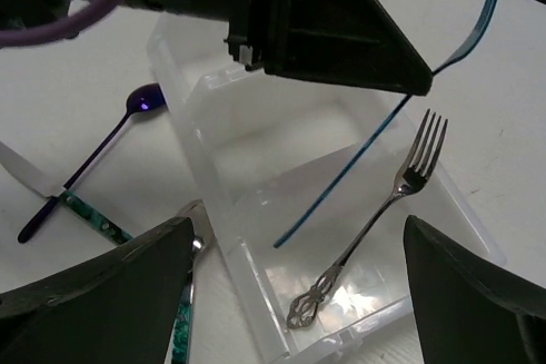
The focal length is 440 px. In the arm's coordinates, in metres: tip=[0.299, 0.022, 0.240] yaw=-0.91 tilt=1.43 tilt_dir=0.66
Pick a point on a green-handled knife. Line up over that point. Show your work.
Green-handled knife: at (20, 168)
Where the gripper would land: (306, 348)
Error right in the picture ~ -0.286 m
Error up in the picture ~ 0.164 m
Picture right, in the arm's axes = (cos(yaw), sin(yaw)) = (cos(-0.91), sin(-0.91)) = (0.614, -0.790)
Picture up, in the arm's axes = (-sin(yaw), cos(yaw)) = (0.790, 0.614)
Move = error right * picture right + error up * picture up = -0.286 * (0.614, -0.790) + 0.164 * (0.790, 0.614) = (-0.046, 0.327) m
Goal = tip + move = (0.299, 0.022) + (-0.046, 0.327) = (0.253, 0.349) m
Distance to move = sqrt((-0.046)**2 + 0.327**2) = 0.330 m
Already lined up (within 0.02 m)? 0.330 >= 0.02, so no
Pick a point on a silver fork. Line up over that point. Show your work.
Silver fork: at (416, 170)
Where the gripper would land: (306, 348)
Error right in the picture ~ 0.084 m
Error up in the picture ~ 0.116 m
Picture right, in the arm's axes = (cos(yaw), sin(yaw)) = (cos(-0.91), sin(-0.91)) = (0.614, -0.790)
Picture up, in the arm's axes = (-sin(yaw), cos(yaw)) = (0.790, 0.614)
Move = error right * picture right + error up * picture up = 0.084 * (0.614, -0.790) + 0.116 * (0.790, 0.614) = (0.143, 0.005) m
Goal = tip + move = (0.299, 0.022) + (0.143, 0.005) = (0.442, 0.027) m
Distance to move = sqrt(0.143**2 + 0.005**2) = 0.143 m
Already lined up (within 0.02 m)? 0.143 >= 0.02, so no
